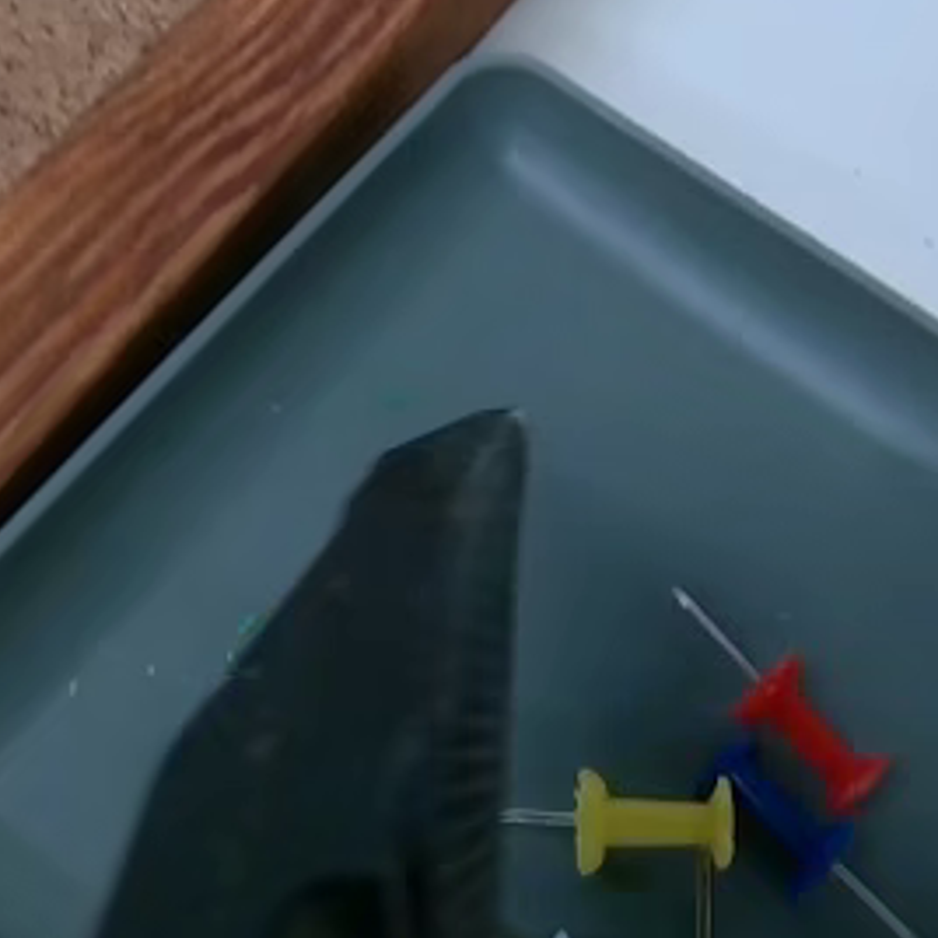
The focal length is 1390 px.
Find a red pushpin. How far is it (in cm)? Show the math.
Position in the image: (782, 708)
Edges: (672, 594), (870, 792)
Span in the image = sqrt((870 - 672)**2 + (792 - 594)**2) = 280 px
Real span ~ 2.4 cm
Depth = focal length * real span / span in the image = 1390 * 2.4 / 280 = 11.9 cm
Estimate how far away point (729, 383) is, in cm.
13.6
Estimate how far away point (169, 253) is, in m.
0.122
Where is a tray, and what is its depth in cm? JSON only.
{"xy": [43, 670], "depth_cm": 11.3}
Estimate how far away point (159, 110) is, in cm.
12.7
